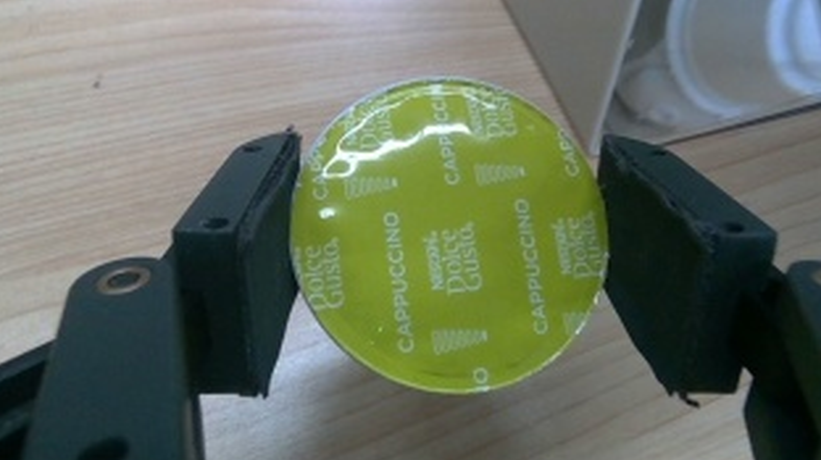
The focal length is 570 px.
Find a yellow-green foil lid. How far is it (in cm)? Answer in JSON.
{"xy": [448, 232], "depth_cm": 8.4}
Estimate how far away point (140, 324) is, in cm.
6.4
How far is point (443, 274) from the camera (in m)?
0.084
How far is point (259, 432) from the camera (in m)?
0.138
